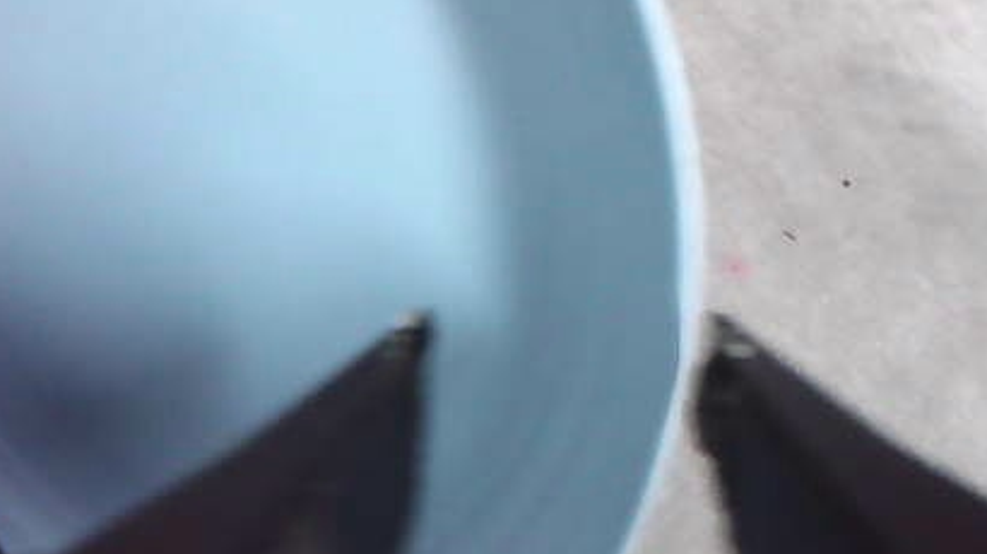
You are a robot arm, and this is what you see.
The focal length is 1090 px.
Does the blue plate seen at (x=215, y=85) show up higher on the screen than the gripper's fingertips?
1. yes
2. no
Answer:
1
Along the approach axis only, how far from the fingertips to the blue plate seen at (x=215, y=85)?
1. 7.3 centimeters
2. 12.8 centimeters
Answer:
1
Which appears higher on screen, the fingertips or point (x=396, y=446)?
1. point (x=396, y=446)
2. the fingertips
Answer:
2
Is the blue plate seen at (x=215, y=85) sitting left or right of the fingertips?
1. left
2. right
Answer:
1
